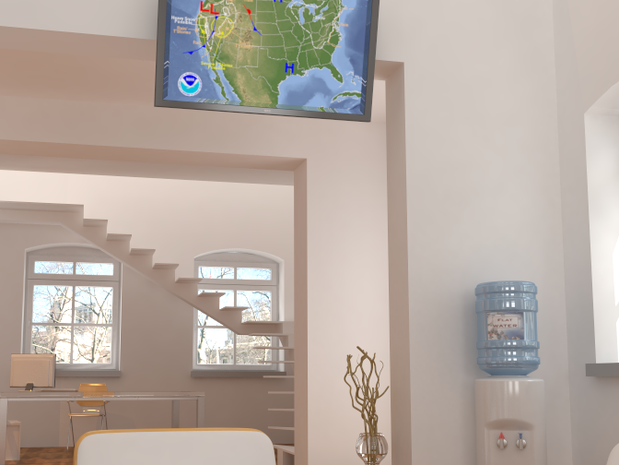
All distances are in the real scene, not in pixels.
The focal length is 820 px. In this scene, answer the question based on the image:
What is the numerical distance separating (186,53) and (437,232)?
1.96 metres

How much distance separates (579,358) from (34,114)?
16.3ft

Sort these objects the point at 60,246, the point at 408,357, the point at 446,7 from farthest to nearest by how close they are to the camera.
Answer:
the point at 60,246 > the point at 446,7 > the point at 408,357

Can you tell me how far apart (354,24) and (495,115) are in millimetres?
1179

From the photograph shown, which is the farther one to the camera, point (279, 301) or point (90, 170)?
point (279, 301)

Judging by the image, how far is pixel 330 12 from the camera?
522cm

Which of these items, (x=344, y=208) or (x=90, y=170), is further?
(x=90, y=170)

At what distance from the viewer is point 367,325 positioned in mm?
7755

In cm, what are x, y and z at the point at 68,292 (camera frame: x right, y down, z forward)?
(-386, 96, 1288)

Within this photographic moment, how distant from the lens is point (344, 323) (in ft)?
25.3

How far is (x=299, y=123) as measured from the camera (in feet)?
26.0

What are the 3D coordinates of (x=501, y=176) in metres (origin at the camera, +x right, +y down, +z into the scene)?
(1.29, -0.37, 5.61)

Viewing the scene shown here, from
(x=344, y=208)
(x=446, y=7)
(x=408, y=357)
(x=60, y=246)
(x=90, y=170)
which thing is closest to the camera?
(x=408, y=357)

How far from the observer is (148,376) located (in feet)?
35.9

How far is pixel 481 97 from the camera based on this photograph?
5.67 metres

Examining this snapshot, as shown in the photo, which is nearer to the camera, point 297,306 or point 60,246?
point 297,306

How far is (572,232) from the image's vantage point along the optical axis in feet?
18.2

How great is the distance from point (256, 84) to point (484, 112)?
1600 mm

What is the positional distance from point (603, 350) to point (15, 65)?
4.88 m

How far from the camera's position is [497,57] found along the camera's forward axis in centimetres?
576

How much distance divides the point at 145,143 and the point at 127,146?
0.56 ft

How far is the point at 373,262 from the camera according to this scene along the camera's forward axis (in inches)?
310

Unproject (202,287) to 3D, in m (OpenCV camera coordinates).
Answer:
(-1.55, 0.79, 11.69)
